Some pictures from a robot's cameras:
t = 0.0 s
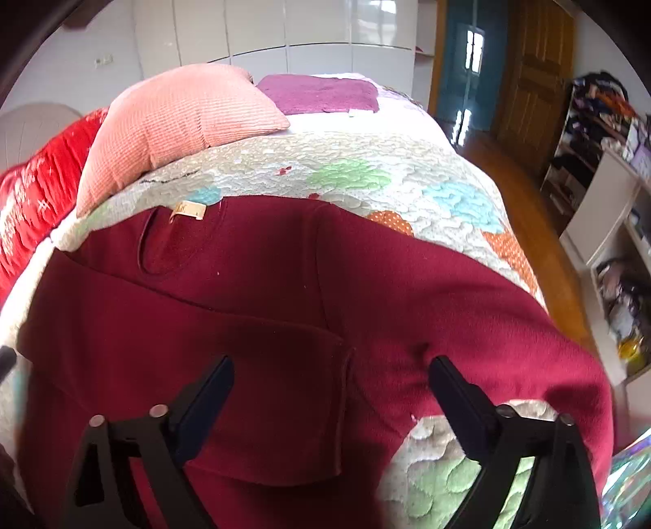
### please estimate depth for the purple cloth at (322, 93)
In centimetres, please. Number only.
45.5

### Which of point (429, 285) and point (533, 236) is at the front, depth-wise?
point (429, 285)

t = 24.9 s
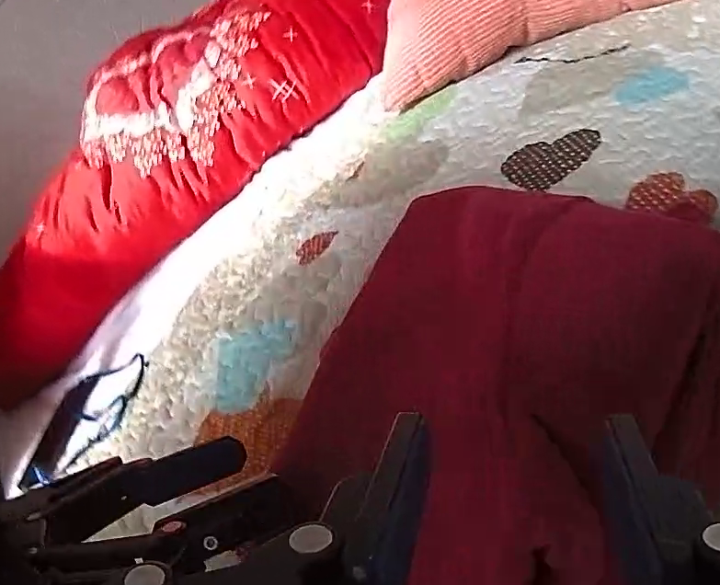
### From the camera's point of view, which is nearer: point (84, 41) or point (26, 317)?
point (26, 317)

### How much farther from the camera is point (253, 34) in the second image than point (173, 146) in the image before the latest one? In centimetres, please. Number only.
39.8

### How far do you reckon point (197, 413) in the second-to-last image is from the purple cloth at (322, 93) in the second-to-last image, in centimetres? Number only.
62.9

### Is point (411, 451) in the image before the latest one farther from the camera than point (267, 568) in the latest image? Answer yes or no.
Yes

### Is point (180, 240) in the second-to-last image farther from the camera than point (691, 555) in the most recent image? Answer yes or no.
Yes

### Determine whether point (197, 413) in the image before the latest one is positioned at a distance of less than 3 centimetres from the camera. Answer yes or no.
No

